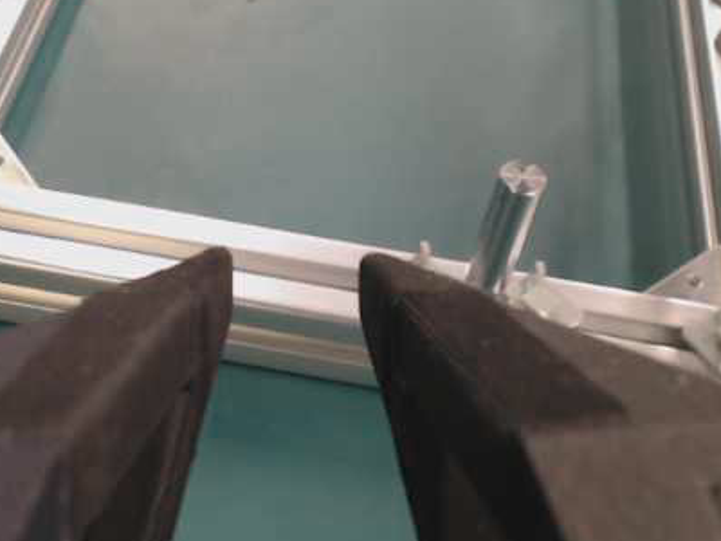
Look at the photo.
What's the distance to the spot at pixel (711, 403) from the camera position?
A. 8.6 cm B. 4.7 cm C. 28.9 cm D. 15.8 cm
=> A
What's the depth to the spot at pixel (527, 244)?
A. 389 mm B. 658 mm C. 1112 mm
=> A
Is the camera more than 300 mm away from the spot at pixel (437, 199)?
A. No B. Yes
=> B
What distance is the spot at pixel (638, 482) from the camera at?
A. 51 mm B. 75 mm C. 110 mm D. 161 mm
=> B
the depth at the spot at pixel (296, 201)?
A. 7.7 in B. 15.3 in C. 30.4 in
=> B
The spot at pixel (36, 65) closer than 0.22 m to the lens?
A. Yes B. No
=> B
